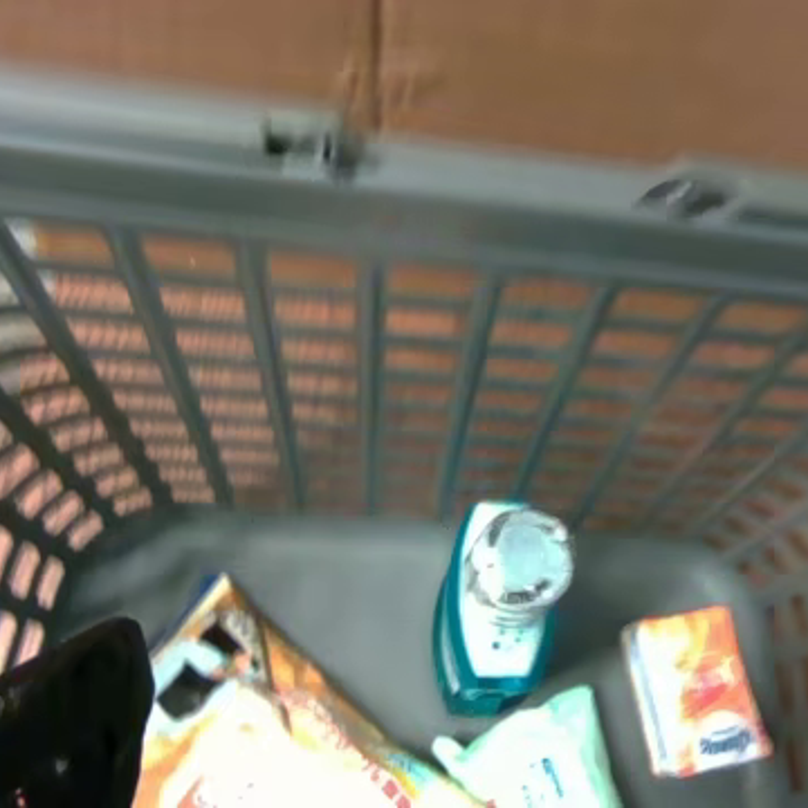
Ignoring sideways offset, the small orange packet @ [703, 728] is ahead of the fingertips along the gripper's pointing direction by 18 cm.
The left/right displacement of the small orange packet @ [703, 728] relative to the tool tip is 10 cm to the right.
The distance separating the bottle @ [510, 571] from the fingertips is 19 cm.
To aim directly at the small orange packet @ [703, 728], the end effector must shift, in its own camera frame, down.
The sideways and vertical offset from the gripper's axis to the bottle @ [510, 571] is 1 cm to the right and 11 cm down.
